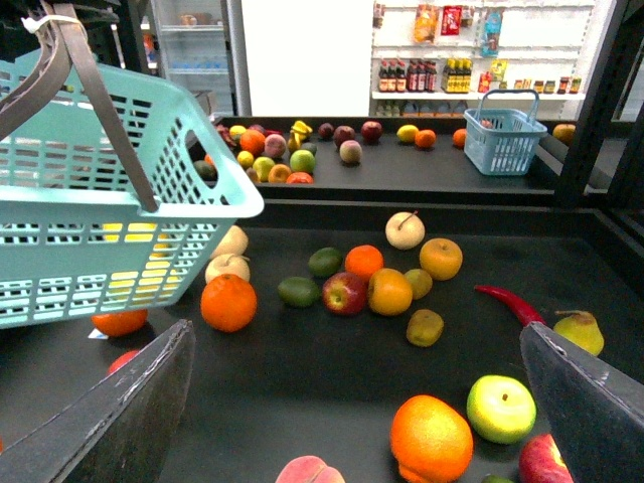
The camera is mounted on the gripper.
Input: For my lab report, what is the width of the yellow-green apple (centimetres)? Leave out the unit.
Output: 8.6
Input: Which is closer to where the photo was taken from, the yellow-green apple or the bright orange?
Output: yellow-green apple
Input: Which lies at the greater depth: the small basket or the glossy red chilli?
Output: small basket
